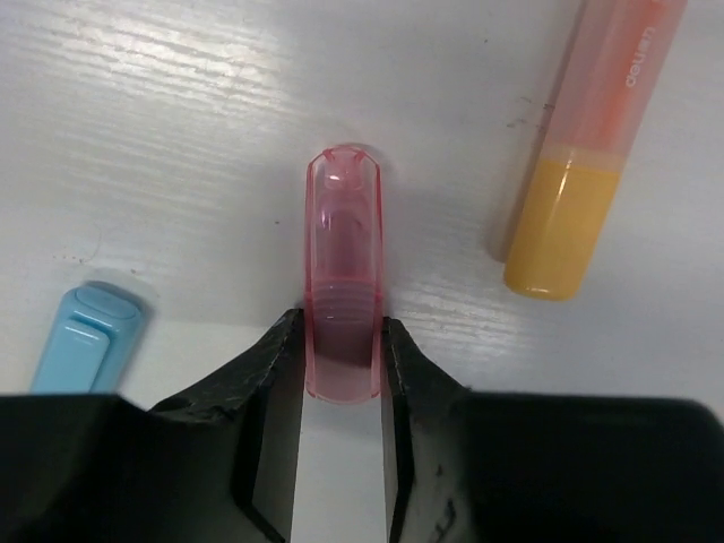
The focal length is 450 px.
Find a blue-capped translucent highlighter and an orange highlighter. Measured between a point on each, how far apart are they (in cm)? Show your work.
Blue-capped translucent highlighter: at (98, 322), depth: about 13.2 cm
Orange highlighter: at (625, 36), depth: about 11.1 cm
Difference in the image plane: about 16.3 cm
Depth difference = 13.2 - 11.1 = 2.1 cm
Straight-line distance = sqrt(difference in the image plane^2 + depth difference^2) = sqrt(16.3^2 + 2.1^2) = 16.4 cm
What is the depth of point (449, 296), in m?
0.151
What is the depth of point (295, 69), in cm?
11.9
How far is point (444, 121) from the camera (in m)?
0.127
